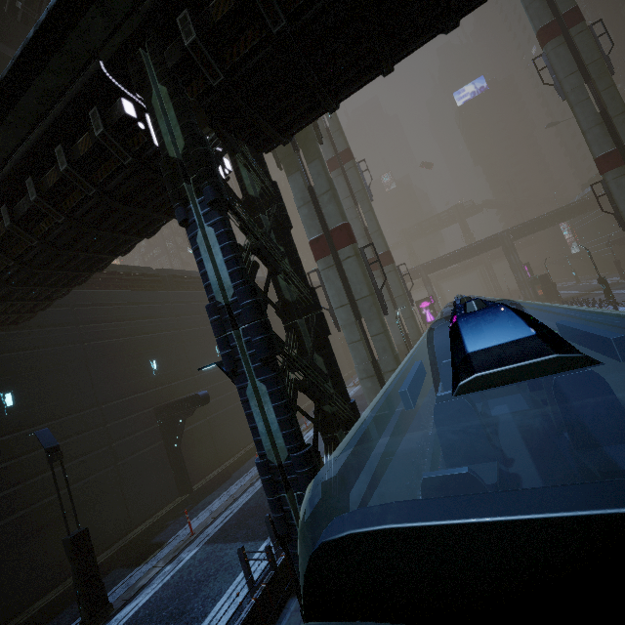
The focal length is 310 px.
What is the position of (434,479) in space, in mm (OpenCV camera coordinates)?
(850, 1164, 2186)

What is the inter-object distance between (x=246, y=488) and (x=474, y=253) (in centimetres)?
5196

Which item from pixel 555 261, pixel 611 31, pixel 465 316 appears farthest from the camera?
pixel 555 261

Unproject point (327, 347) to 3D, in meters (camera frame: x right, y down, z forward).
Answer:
(0.38, 0.86, 7.80)

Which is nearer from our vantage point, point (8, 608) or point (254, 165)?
point (254, 165)

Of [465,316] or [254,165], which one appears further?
[254,165]

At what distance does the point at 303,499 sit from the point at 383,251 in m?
21.5

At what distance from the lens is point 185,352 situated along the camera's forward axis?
819 inches

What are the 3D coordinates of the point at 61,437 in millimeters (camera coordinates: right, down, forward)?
(-10681, 5330, 13273)

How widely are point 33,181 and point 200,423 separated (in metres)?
15.8

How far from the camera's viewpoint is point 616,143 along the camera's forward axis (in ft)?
60.5

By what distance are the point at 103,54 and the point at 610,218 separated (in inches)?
2471

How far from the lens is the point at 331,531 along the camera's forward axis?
44.9 inches

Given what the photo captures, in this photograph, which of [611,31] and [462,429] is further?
[611,31]

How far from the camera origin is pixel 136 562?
11.4 m

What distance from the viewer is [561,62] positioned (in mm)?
19359

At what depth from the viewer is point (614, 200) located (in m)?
19.0

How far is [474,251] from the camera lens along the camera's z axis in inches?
2056

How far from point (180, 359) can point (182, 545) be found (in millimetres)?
10954

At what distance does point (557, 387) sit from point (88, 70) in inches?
360

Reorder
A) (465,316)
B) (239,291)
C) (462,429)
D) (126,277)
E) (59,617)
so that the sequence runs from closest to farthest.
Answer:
(465,316)
(462,429)
(239,291)
(59,617)
(126,277)

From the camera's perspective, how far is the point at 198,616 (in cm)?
766

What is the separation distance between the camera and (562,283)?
203 ft
